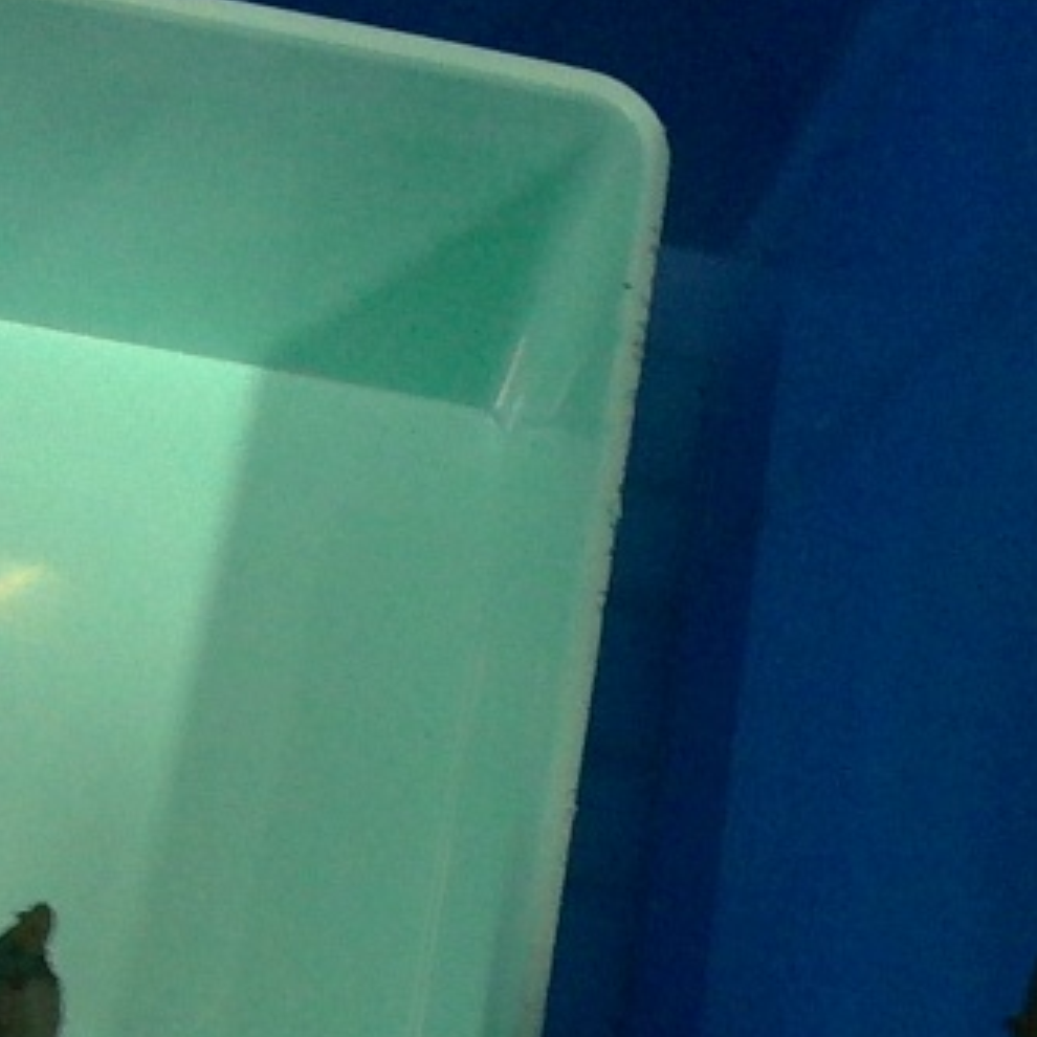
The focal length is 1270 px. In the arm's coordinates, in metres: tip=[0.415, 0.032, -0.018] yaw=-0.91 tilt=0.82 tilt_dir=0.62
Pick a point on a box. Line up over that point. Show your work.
Box: pixel (26, 381)
Spot straight below the gripper: (492, 990)
Offset right in the picture ≈ -0.083 m
Offset up in the picture ≈ 0.119 m
Picture right, in the arm's axes = (cos(yaw), sin(yaw)) = (cos(-0.91), sin(-0.91)) = (0.614, -0.790)
Picture up, in the arm's axes = (-sin(yaw), cos(yaw)) = (0.790, 0.614)
Move = offset right × picture right + offset up × picture up = -0.083 × (0.614, -0.790) + 0.119 × (0.790, 0.614) = (0.043, 0.139) m
Target = tip + move = (0.415, 0.032) + (0.043, 0.139) = (0.458, 0.171) m
Length of the move = √(0.043² + 0.139²) = 0.145 m
Already lined up (within 0.02 m)? 0.145 ≥ 0.02, so no
